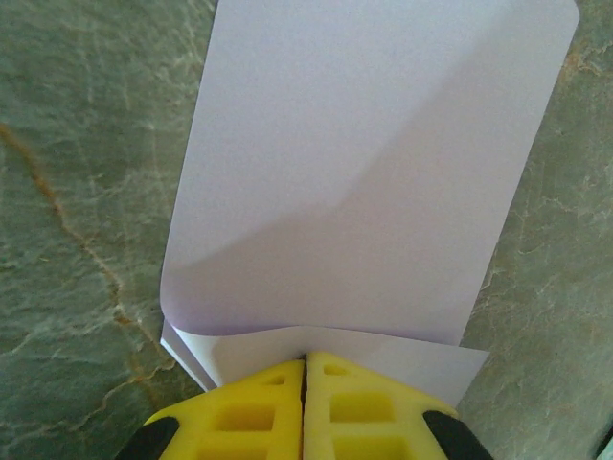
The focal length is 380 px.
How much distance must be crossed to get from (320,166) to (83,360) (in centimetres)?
5.7

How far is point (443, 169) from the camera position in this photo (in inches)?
4.04

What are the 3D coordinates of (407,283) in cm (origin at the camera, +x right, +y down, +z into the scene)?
(3.0, 1.5, 10.7)

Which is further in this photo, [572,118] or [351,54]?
[572,118]

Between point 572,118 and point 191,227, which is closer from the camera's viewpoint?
point 191,227

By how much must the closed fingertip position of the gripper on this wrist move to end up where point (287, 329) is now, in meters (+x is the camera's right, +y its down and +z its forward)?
(-0.004, -0.012, -0.007)

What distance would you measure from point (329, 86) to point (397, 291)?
5.8cm

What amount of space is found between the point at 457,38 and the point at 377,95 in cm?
2.9

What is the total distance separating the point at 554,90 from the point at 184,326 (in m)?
0.133

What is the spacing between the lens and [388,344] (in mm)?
108

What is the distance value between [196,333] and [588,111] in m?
0.156

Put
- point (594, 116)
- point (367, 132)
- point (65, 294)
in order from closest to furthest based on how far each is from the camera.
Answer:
point (65, 294), point (367, 132), point (594, 116)

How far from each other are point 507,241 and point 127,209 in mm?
121

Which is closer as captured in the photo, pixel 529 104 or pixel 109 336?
pixel 109 336

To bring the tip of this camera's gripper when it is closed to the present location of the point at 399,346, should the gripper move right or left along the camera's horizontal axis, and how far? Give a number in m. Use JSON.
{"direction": "right", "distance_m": 0.028}

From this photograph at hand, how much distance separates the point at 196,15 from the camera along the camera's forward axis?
61 mm

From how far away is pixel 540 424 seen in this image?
0.193m

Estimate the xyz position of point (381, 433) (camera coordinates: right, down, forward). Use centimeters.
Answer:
(1.2, 3.1, 5.8)

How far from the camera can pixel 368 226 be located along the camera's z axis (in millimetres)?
93

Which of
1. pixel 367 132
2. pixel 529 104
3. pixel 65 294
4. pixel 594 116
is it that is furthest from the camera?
pixel 594 116

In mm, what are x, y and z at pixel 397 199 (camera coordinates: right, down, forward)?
(24, -8, 96)

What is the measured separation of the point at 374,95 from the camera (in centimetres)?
8.4

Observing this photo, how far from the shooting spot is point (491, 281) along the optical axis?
13.1cm

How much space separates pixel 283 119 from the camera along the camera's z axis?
7.3 cm

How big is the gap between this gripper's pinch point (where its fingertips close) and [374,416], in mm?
25

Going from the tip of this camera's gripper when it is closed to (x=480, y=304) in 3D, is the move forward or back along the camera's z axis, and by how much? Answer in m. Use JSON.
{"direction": "forward", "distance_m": 0.037}

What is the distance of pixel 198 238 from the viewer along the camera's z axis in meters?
0.070
